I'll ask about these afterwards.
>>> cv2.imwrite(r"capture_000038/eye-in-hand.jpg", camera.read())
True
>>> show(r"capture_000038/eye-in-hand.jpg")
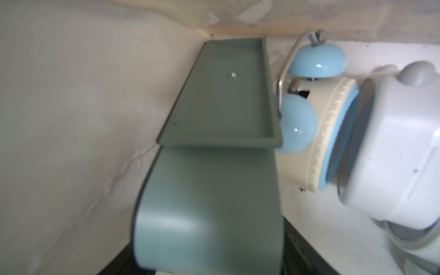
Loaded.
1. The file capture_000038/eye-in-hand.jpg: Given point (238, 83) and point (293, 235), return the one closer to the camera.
point (293, 235)
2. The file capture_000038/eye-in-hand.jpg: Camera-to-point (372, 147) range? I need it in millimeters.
79 millimeters
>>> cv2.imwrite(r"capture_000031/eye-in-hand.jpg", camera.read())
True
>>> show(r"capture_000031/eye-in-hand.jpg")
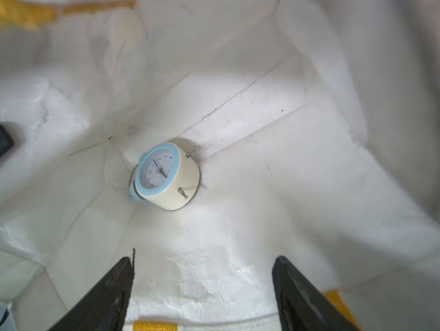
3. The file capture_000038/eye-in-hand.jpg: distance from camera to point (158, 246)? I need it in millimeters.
58 millimeters
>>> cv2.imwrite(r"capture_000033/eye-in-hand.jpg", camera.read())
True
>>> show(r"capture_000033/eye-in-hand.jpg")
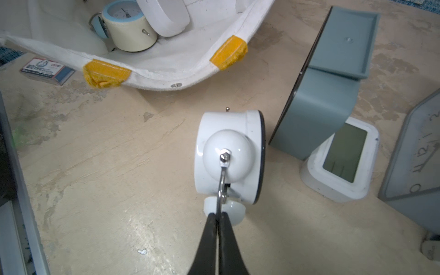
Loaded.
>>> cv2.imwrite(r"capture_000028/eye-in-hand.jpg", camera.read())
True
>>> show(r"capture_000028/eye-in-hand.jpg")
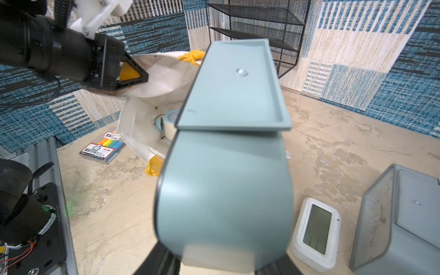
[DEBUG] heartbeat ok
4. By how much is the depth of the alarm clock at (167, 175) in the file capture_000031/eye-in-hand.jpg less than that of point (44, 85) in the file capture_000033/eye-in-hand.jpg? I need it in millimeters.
71 millimeters
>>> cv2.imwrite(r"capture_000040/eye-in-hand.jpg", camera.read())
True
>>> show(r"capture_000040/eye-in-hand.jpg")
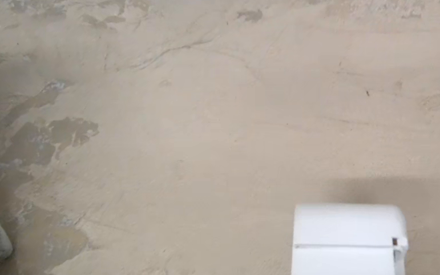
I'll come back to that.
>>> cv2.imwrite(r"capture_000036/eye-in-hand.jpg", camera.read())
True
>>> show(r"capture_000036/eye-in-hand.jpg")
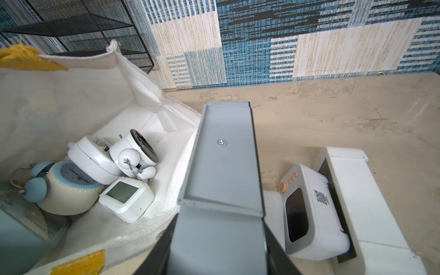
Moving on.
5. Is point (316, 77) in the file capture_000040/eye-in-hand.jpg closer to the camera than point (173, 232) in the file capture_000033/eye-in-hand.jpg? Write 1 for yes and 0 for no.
0
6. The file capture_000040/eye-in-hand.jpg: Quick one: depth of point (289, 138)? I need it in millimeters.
268 millimeters
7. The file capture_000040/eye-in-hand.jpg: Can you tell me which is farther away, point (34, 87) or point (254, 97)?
point (34, 87)
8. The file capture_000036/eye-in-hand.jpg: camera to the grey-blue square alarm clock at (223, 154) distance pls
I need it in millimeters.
96 millimeters
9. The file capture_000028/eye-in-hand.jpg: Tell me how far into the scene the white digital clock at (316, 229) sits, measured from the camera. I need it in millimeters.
238 millimeters
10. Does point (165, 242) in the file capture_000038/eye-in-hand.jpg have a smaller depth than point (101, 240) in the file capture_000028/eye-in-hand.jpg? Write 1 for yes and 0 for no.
1
